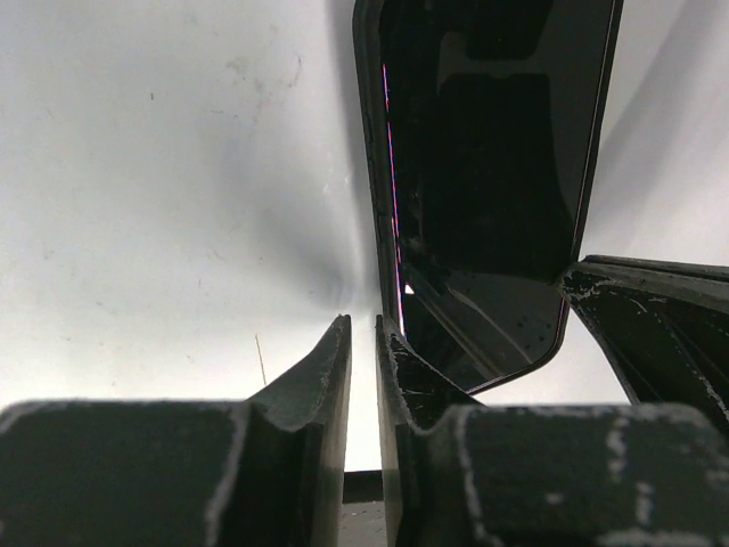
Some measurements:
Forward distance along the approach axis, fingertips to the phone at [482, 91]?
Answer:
Roughly 3.2 centimeters.
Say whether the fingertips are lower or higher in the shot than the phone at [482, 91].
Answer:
Lower.
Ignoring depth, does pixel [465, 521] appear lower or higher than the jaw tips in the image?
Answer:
Lower.
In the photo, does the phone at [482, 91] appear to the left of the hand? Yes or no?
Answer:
no
